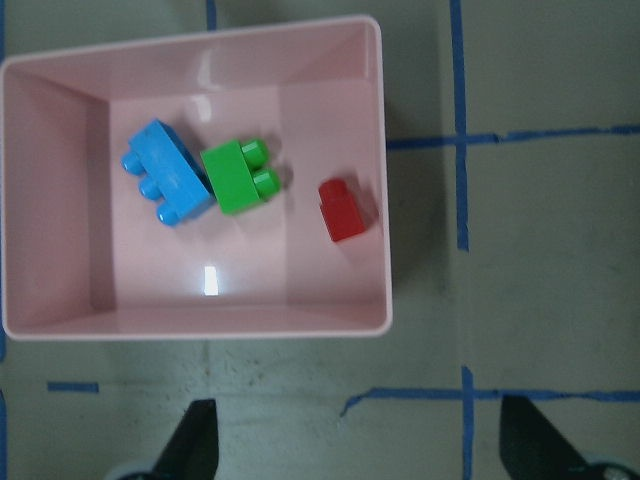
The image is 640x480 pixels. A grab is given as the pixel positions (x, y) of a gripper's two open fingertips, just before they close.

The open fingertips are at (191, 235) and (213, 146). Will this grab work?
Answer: No

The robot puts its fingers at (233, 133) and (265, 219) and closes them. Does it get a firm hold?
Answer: Yes

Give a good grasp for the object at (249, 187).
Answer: [[235, 223], [257, 133]]

